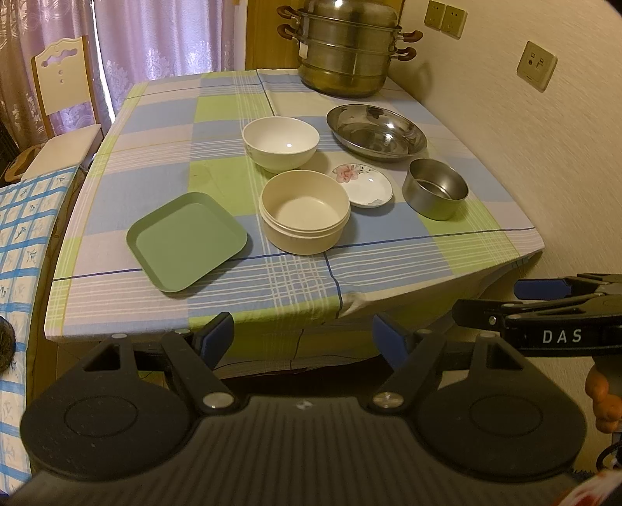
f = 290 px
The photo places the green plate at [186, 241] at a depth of 363 millimetres.
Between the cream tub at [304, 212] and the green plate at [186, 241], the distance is 171 millimetres.
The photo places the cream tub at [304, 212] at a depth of 419 millimetres.
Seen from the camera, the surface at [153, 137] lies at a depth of 516 millimetres.
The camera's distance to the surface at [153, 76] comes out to 1356 millimetres.
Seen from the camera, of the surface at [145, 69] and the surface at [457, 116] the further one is the surface at [145, 69].
